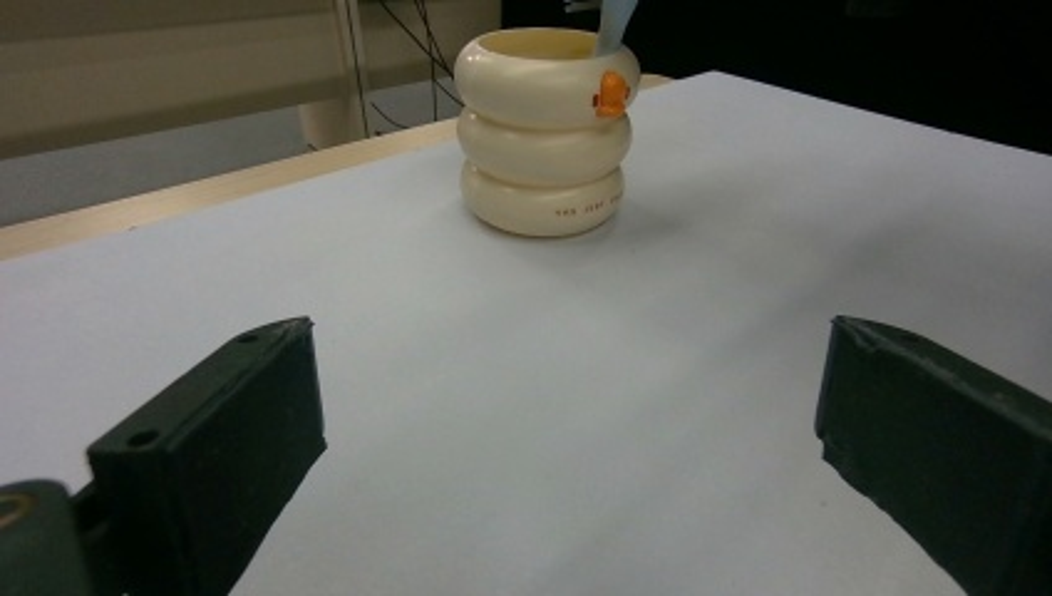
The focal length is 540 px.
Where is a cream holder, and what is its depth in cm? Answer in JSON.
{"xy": [547, 93], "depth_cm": 26.6}
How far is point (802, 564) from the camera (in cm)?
17.0
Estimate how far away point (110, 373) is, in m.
0.226
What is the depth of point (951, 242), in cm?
33.5
